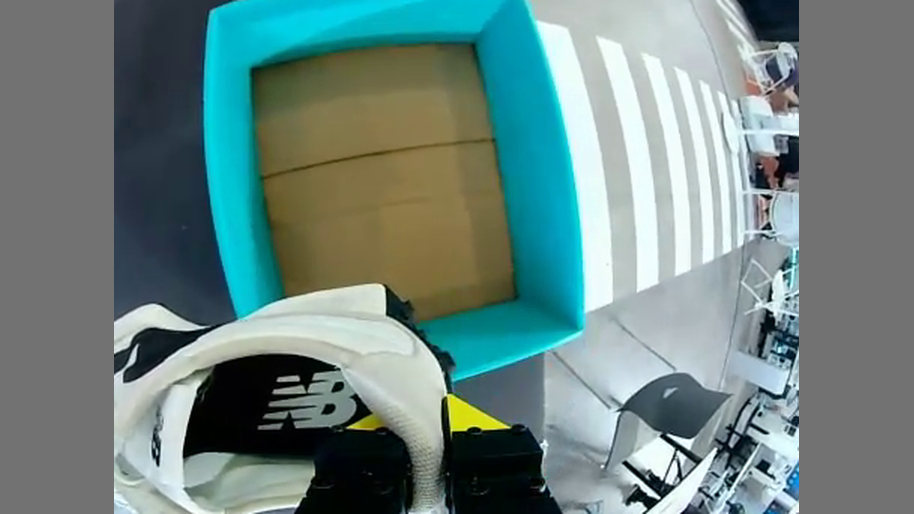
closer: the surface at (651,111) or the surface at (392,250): The surface at (392,250)
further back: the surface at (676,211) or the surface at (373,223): The surface at (676,211)
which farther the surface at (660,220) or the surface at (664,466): The surface at (664,466)
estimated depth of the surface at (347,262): 0.3 m
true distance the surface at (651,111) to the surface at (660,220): 0.7 m
